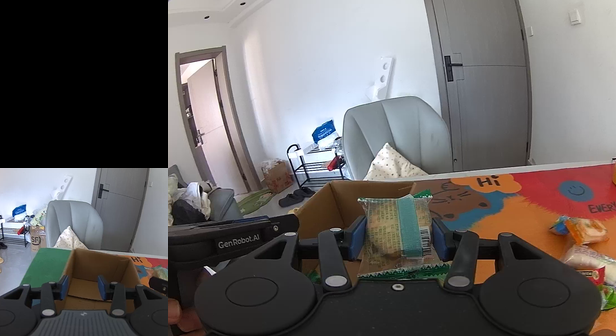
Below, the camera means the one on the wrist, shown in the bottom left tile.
Of the spot at pixel (132,184) and the cardboard box at (98,265), the more remote from the camera is the spot at pixel (132,184).
The spot at pixel (161,188) and the cardboard box at (98,265) are 168 centimeters apart.
The depth of the spot at pixel (70,228) is 84 centimeters.
Seen from the camera, the spot at pixel (161,188) lies at a depth of 124 centimeters.
Looking through the camera, the spot at pixel (139,205) is about 179 centimeters away.
Between the spot at pixel (153,188) and the spot at pixel (141,217), the more distant from the lens is the spot at pixel (141,217).
The distance from the camera to the spot at pixel (6,174) is 142 centimeters.
